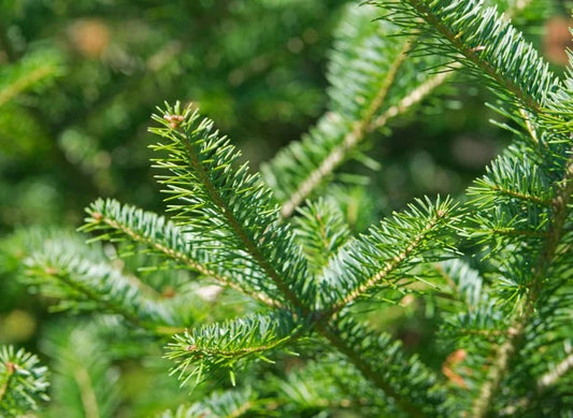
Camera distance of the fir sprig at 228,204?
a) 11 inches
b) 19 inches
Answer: b) 19 inches
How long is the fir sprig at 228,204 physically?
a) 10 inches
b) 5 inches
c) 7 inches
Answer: b) 5 inches
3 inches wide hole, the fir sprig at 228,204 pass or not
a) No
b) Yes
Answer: b) Yes
